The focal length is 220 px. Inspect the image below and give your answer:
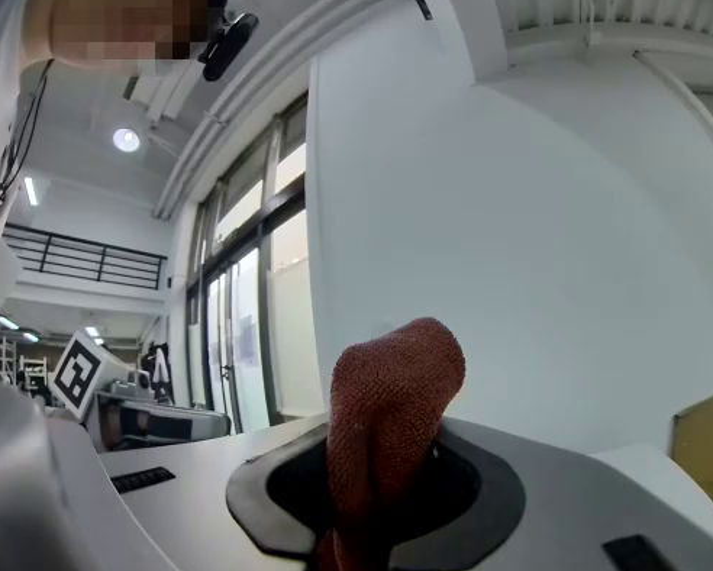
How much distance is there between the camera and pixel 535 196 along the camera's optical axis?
620 millimetres

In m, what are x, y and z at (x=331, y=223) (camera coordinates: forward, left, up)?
(1.152, 0.136, 0.328)

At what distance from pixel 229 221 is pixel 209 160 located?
158.6 cm

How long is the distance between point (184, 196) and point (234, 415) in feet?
13.683

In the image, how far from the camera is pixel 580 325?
47.4 centimetres

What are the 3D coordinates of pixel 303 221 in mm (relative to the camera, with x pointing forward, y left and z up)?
(1845, 455, 554)

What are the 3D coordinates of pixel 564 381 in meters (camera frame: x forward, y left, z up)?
(0.465, -0.643, -0.289)

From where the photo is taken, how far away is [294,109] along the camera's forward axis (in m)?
2.708

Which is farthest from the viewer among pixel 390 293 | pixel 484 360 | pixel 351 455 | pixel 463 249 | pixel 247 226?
pixel 247 226

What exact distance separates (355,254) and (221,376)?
2.209m

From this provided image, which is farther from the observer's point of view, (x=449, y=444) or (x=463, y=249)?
(x=463, y=249)

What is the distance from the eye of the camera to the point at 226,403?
204.1 cm

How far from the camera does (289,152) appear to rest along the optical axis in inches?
95.37

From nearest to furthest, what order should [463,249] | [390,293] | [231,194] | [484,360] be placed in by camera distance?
1. [484,360]
2. [463,249]
3. [390,293]
4. [231,194]

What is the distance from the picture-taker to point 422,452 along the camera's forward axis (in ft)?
0.198

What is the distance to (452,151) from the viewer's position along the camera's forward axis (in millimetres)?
838

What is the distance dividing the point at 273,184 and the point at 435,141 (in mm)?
1952

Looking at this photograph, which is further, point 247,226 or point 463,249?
point 247,226

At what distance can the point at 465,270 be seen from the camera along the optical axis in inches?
28.55

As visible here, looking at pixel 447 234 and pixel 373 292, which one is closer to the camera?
pixel 447 234

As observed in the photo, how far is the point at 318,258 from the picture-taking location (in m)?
1.156

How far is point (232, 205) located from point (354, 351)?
366.6cm

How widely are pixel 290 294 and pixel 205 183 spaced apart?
3584mm
